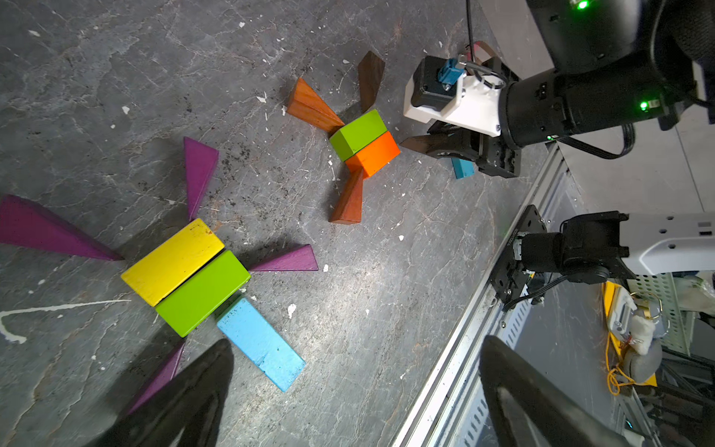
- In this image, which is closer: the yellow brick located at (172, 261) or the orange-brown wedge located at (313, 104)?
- The yellow brick.
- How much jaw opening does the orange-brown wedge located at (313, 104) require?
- 3.2 centimetres.
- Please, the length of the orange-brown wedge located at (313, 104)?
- 6.2 centimetres.
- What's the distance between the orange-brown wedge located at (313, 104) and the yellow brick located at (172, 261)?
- 18.0 centimetres.
